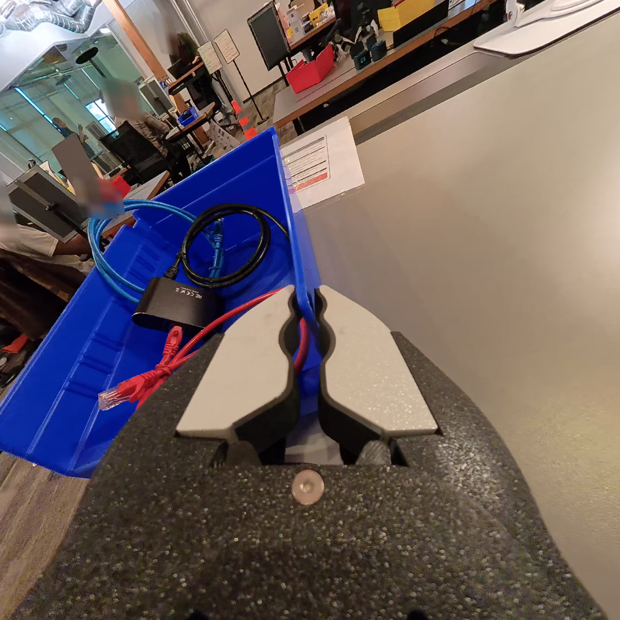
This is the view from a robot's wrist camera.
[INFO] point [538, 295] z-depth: 17 cm.
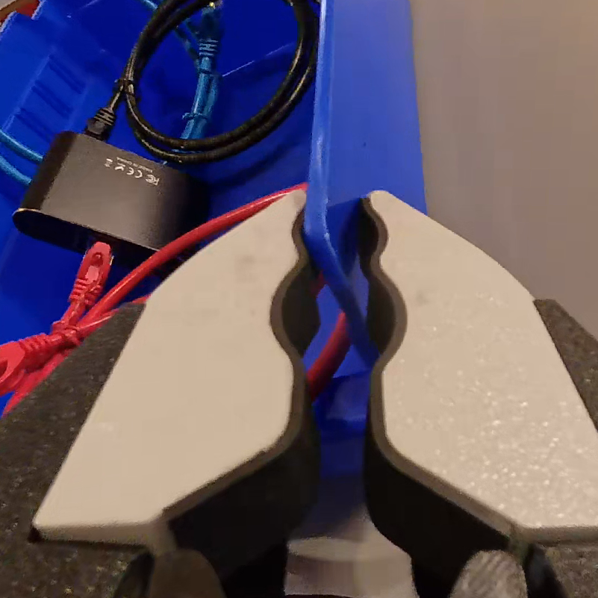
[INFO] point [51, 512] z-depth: 7 cm.
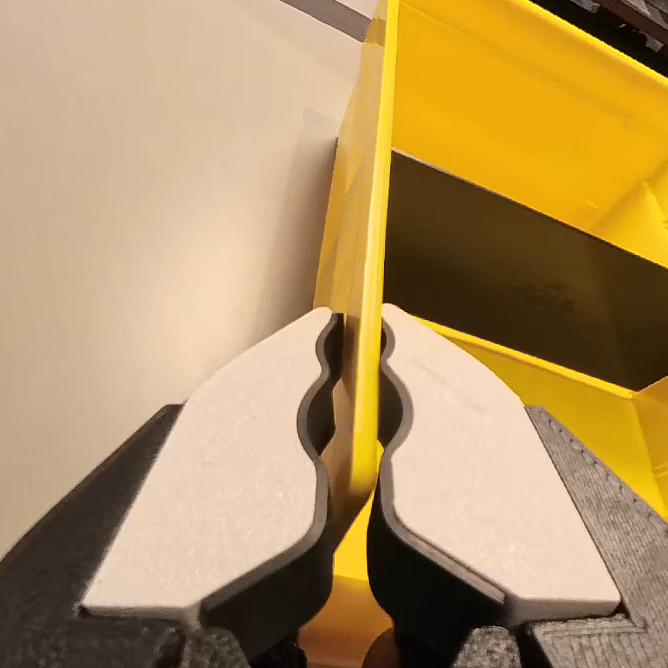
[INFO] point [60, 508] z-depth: 8 cm.
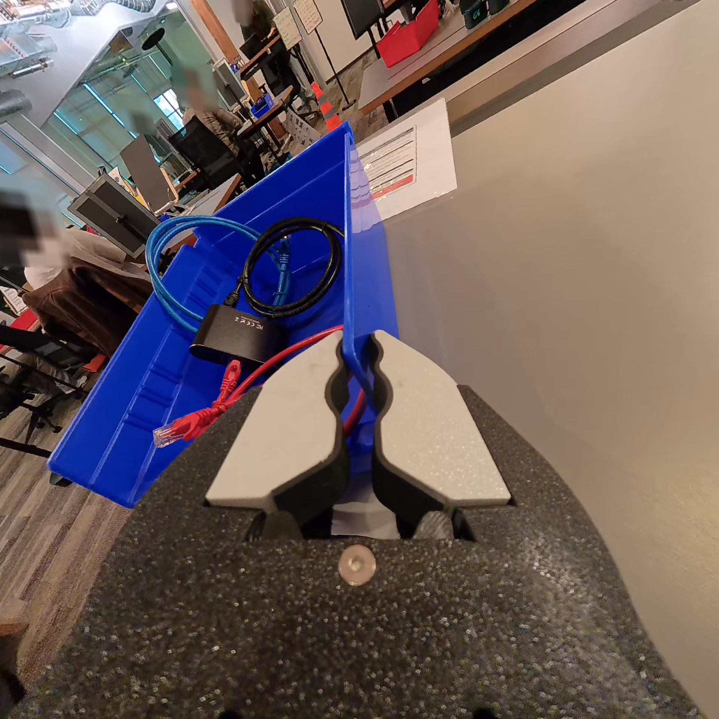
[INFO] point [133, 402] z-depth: 23 cm.
